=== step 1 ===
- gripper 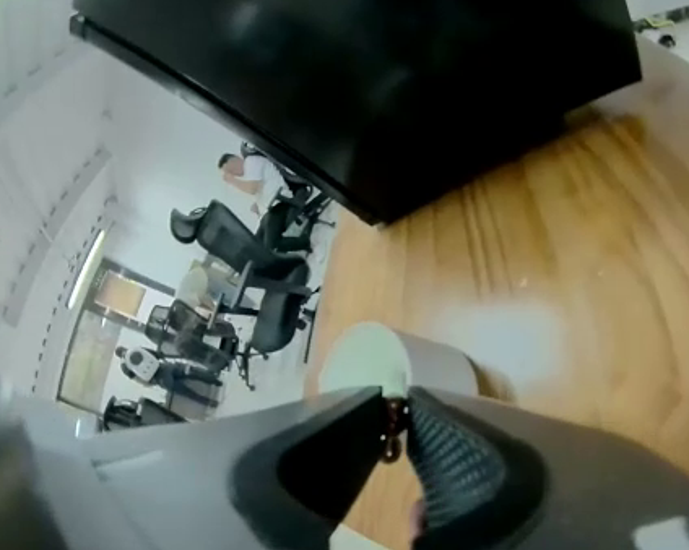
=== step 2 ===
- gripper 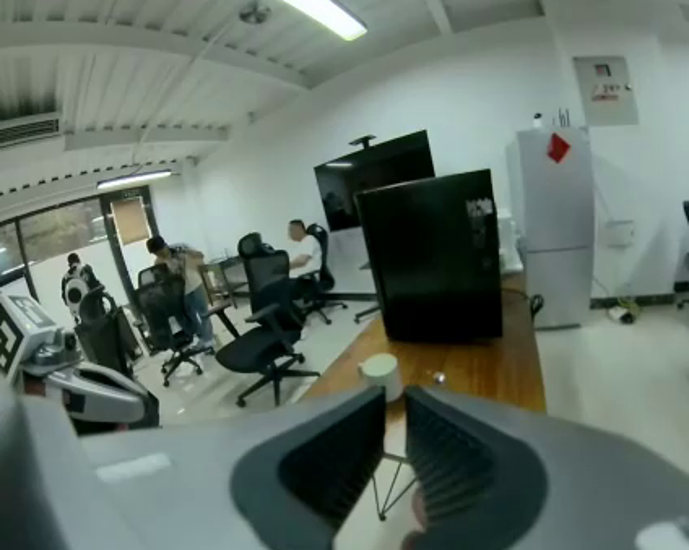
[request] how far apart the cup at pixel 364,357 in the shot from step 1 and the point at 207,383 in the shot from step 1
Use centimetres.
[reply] It comes to 382.7 cm.
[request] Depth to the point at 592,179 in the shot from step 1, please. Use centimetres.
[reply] Around 13.2 cm.
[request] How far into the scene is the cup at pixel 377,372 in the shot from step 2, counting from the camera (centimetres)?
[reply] The camera is 51.9 cm from the cup at pixel 377,372 in the shot from step 2.
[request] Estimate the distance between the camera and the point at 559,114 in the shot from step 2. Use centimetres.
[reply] I'd estimate 119.8 cm.
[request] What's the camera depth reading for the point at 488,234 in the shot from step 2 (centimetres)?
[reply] 51.6 cm from the camera.
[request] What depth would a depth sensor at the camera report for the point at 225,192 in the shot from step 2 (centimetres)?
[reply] 400.6 cm.
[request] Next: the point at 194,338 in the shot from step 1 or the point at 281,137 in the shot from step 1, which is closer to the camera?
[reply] Pretty sure it's the point at 281,137 in the shot from step 1.
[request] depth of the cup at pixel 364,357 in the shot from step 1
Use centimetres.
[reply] I'd say 14.3 cm.
